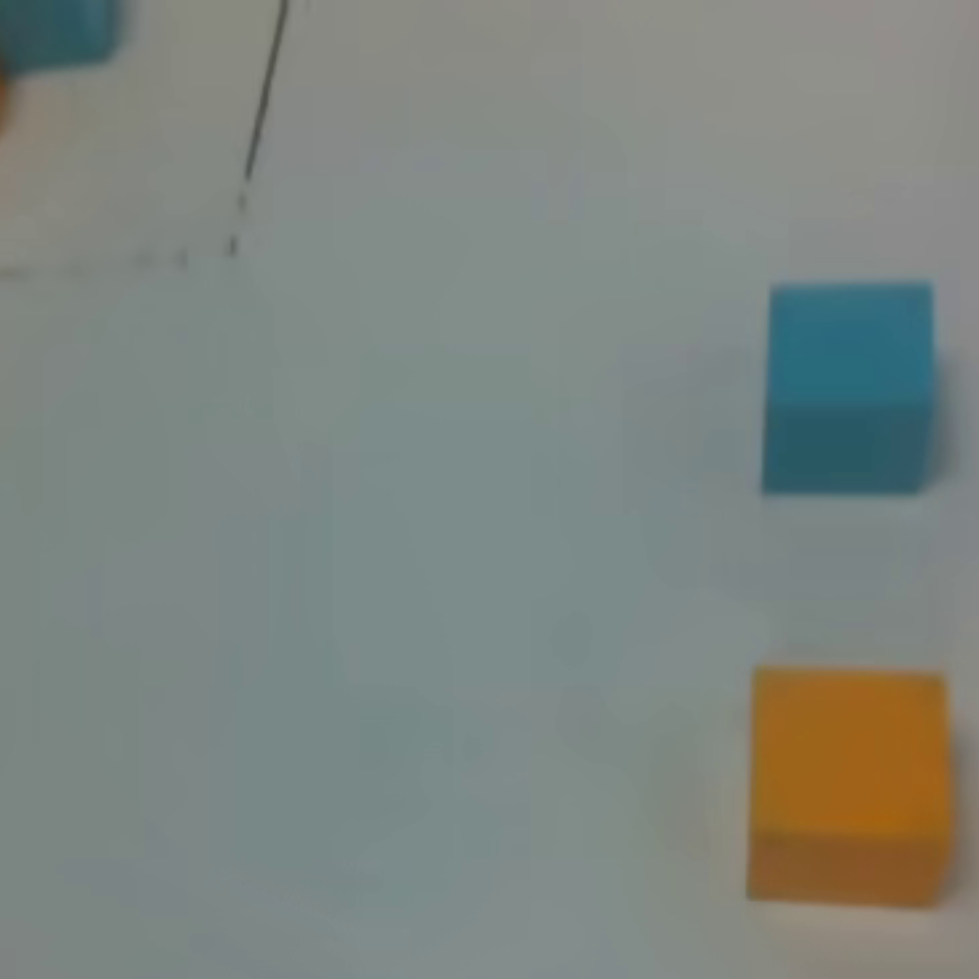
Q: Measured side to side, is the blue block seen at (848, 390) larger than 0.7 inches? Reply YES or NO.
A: YES.
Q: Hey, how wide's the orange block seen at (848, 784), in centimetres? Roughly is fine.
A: 4 centimetres.
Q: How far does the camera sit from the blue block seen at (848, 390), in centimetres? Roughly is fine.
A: 40 centimetres.
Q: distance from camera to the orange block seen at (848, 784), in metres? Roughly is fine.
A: 0.34 metres.
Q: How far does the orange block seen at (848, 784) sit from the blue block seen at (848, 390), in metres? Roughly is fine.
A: 0.11 metres.
